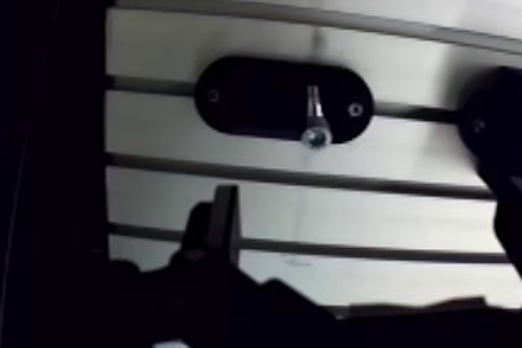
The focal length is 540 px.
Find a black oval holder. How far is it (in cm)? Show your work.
Location: (247, 96)
Edge pixels: (194, 89), (375, 113)
Span in pixels = sqrt((375 - 194)^2 + (113 - 89)^2) = 183 px
True span: about 10.6 cm
Distance = focal length * true span / span in pixels = 540 * 10.6 / 183 = 31.3 cm
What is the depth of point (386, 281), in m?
0.359
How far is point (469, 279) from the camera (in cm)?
36.0
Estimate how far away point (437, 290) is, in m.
0.362
